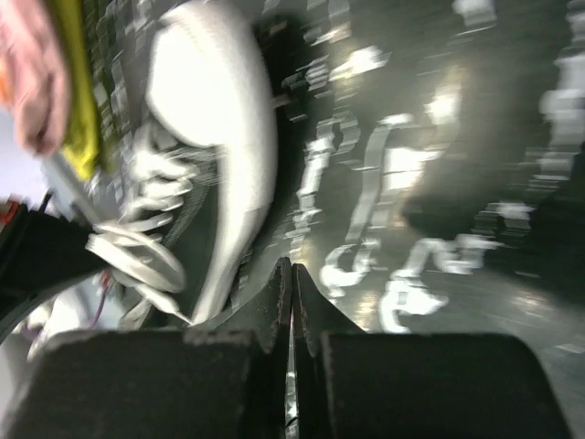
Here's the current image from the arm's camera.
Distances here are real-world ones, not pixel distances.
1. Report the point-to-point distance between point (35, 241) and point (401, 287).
about 10.2 inches
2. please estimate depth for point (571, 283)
about 4.7 inches
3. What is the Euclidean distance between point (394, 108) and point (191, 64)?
about 3.9 inches
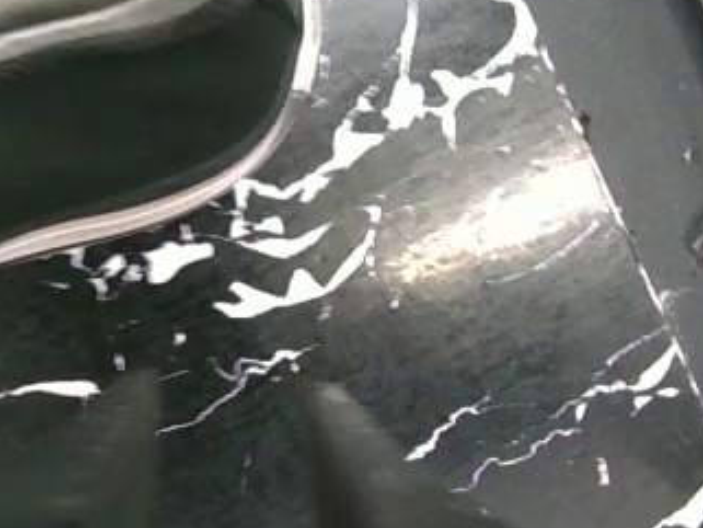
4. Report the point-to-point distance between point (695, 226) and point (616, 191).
about 0.8 inches
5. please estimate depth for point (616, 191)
about 7.6 inches
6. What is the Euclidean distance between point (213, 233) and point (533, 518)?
about 3.9 inches
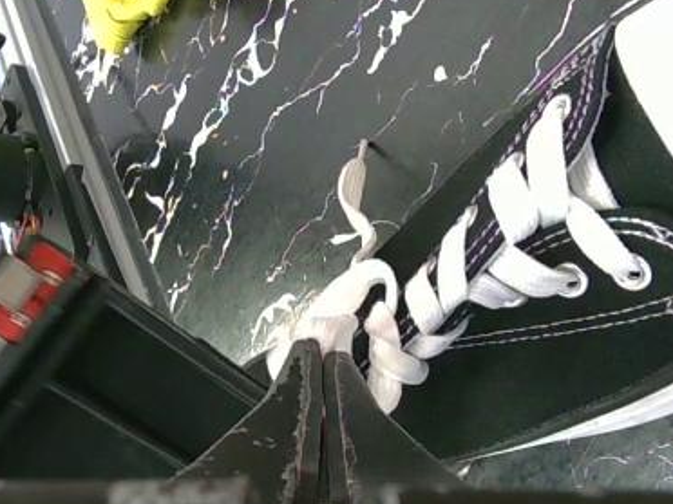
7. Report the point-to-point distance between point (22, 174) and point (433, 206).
about 14.6 inches
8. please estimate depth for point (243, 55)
about 13.3 inches
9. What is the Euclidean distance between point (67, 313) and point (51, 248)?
about 0.5 inches
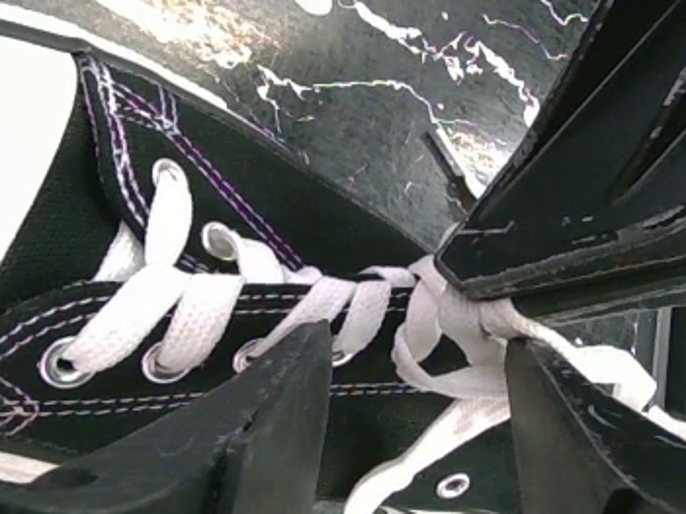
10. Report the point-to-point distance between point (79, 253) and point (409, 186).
about 4.8 inches
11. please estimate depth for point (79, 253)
about 5.5 inches
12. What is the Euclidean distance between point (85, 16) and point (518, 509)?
about 6.6 inches
